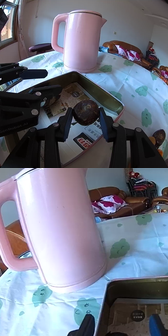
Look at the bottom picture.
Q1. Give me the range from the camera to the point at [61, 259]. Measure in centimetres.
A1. About 24.4 cm.

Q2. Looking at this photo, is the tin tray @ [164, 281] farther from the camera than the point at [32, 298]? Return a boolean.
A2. False

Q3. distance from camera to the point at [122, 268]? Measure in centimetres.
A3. The point at [122, 268] sits about 27.8 cm away.

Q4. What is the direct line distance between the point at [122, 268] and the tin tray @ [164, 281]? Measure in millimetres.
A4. It's about 120 mm.

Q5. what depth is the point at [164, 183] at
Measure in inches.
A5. Somewhere near 134.5 in.

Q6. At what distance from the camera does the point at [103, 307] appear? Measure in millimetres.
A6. The point at [103, 307] sits about 147 mm away.

